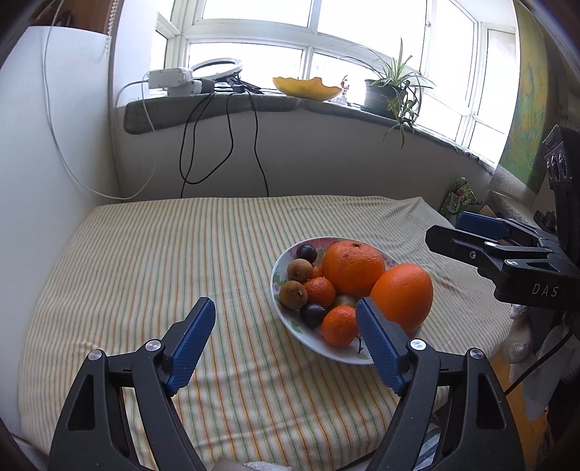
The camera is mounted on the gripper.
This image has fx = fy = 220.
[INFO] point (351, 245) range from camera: 23.6cm.
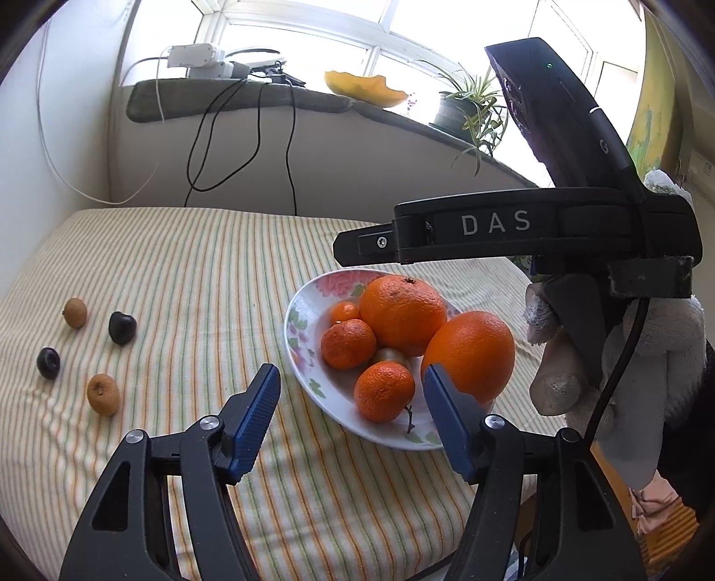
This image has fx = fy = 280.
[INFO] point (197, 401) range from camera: 14.9cm.
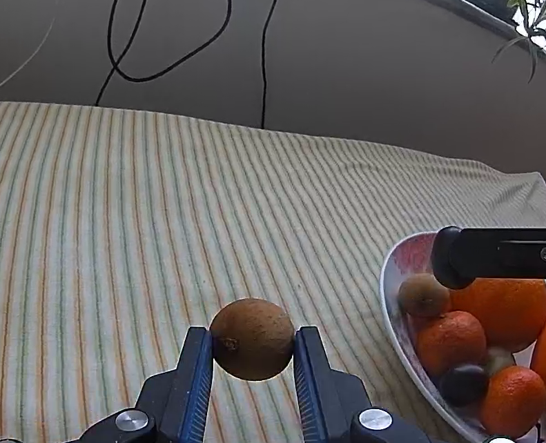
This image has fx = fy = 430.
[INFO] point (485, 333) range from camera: 21.4cm.
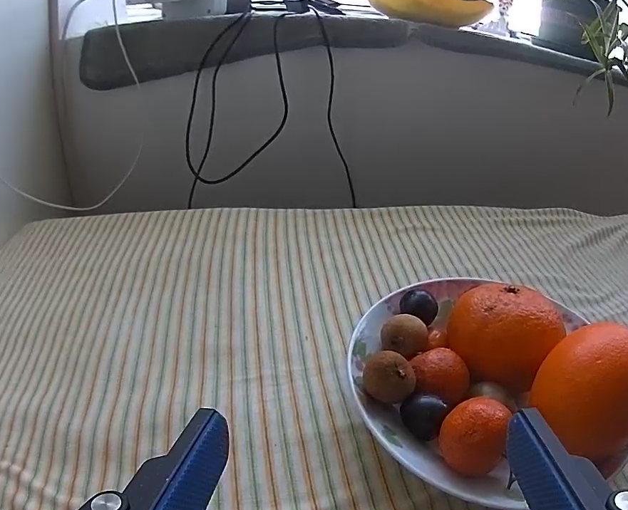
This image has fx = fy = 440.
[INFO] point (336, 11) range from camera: 57.7cm.
